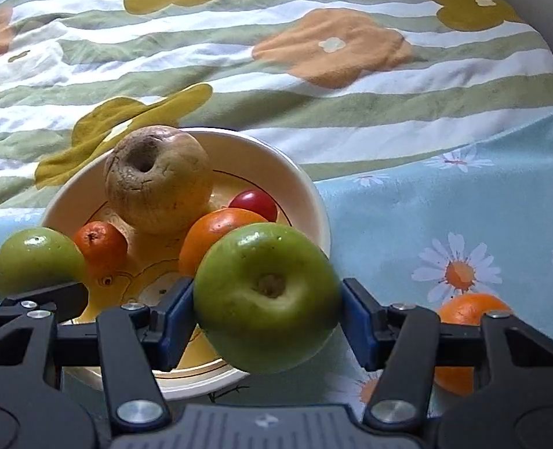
Input: Checking: how far is the spot at pixel [552, 92] from the spot at pixel [273, 160] (centimeters)?
Output: Around 56.6cm.
Input: Check whether the distance from the camera to the spot at pixel [177, 306] exceeds 30cm. True or false?
Output: False.
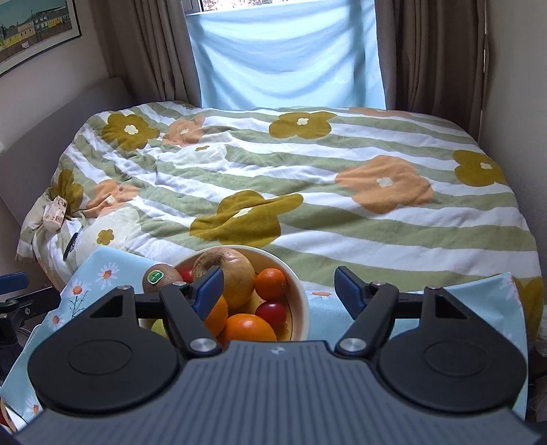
Input: Checking: how far is the spot at pixel [458, 246] from the spot at pixel [353, 167] (centimeters)?
Output: Around 40.5cm.
Input: Check whether the distance from the camera to the spot at pixel [353, 167] exceeds 100cm. True or false?
Output: False.
